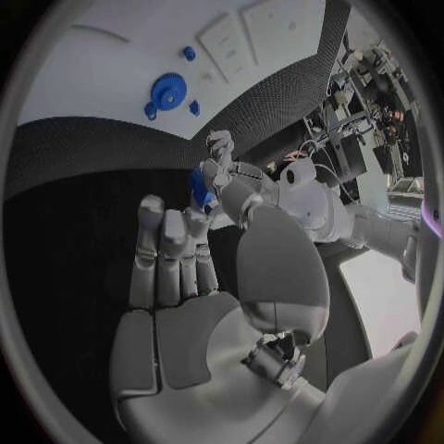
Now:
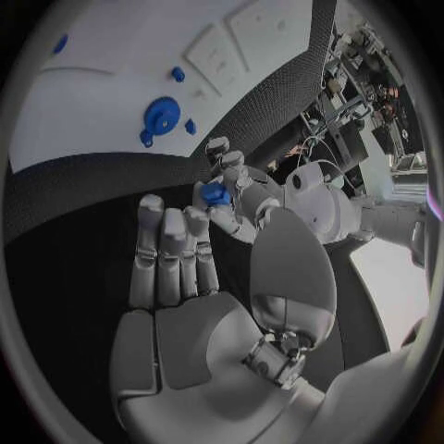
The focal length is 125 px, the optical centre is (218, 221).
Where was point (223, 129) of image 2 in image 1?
[226, 117]
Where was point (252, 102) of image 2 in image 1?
[257, 95]
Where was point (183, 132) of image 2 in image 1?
[187, 112]
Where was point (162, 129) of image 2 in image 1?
[167, 104]
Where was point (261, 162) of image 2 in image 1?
[261, 161]
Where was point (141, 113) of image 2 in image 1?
[147, 85]
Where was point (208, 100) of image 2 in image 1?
[215, 85]
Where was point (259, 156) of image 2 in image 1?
[259, 155]
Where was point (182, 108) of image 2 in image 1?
[189, 88]
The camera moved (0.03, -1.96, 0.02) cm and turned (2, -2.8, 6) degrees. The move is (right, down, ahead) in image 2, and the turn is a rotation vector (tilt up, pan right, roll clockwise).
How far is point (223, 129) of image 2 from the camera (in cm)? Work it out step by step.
Same point in image 1: (226, 117)
Lens distortion: too large to triangulate
Depth: about 31.2 cm
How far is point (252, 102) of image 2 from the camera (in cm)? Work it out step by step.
Same point in image 1: (257, 95)
Lens distortion: too large to triangulate
Depth: about 25.9 cm
